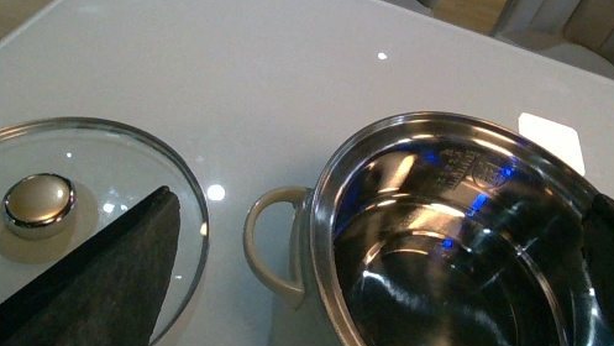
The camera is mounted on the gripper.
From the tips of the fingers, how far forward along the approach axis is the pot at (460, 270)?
20.0 cm.
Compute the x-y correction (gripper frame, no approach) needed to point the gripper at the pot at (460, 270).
9.4 cm right, 24.8 cm down.
